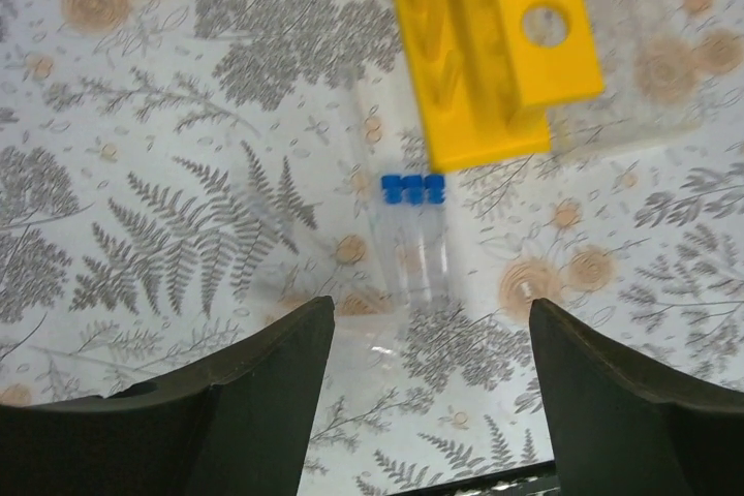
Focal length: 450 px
Along the approach direction, how far must the gripper still advance to reach the floral-print table cover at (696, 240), in meters? Tell me briefly. Answer: About 0.112 meters along the axis.
Horizontal alignment with the floral-print table cover requires moving which way, left or right? Tell me briefly. Answer: Right.
